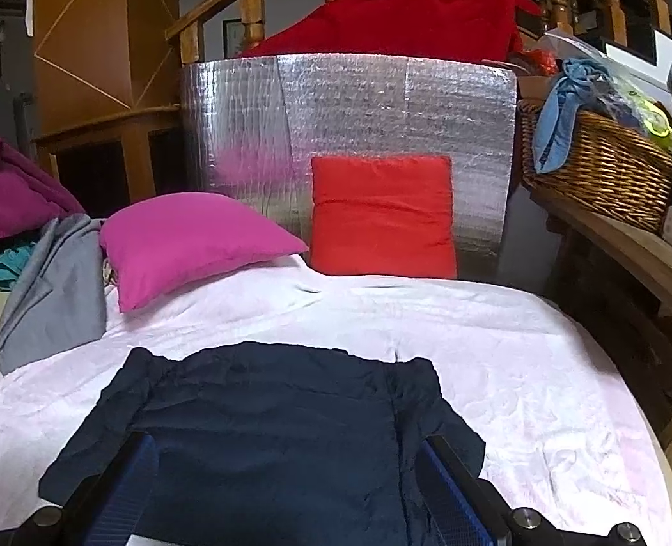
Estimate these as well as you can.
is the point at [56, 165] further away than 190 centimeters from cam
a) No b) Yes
a
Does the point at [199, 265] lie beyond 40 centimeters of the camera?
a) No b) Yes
b
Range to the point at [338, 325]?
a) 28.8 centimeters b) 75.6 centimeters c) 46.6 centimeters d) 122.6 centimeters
b
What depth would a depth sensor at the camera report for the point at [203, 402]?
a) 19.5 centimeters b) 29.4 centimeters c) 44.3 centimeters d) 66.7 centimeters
c
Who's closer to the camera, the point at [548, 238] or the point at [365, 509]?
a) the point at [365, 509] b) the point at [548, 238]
a
